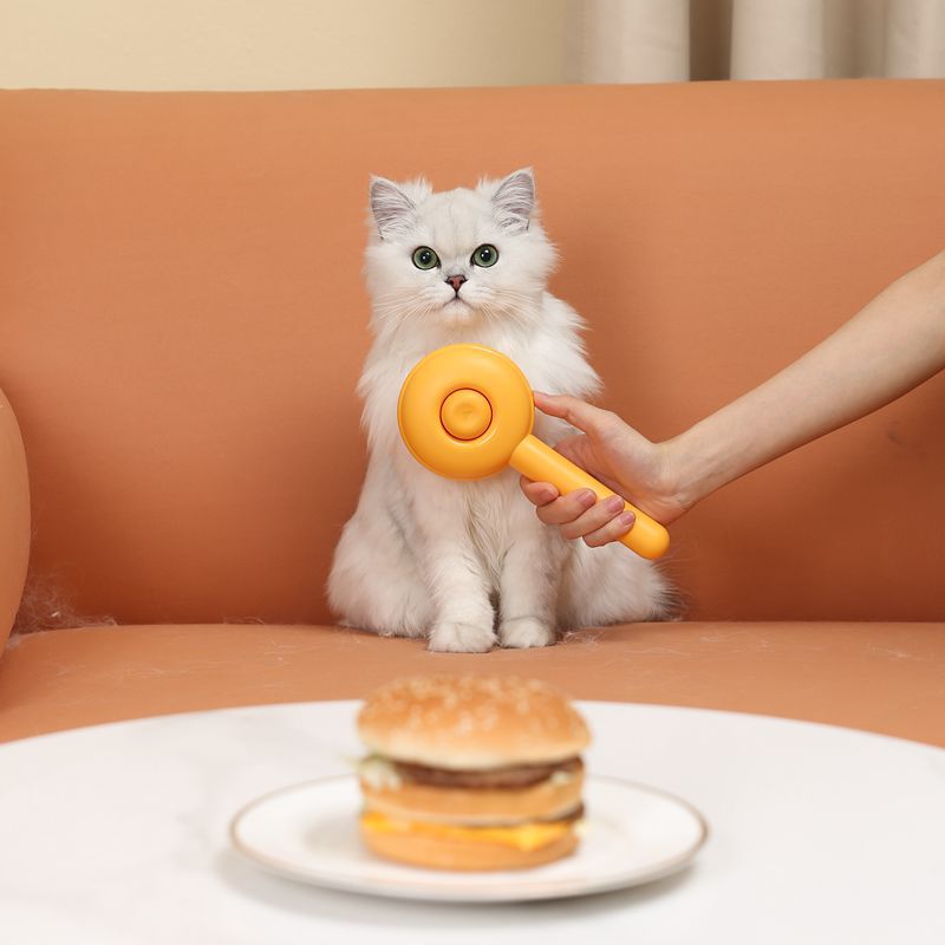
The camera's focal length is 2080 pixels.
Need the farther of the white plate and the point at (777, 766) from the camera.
the point at (777, 766)
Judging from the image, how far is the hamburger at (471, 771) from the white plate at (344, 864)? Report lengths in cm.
6.7 centimeters
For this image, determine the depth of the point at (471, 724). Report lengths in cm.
89.7 centimeters
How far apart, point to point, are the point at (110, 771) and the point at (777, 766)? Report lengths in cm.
32.2 centimeters
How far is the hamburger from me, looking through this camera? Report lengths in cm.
89.3 centimeters
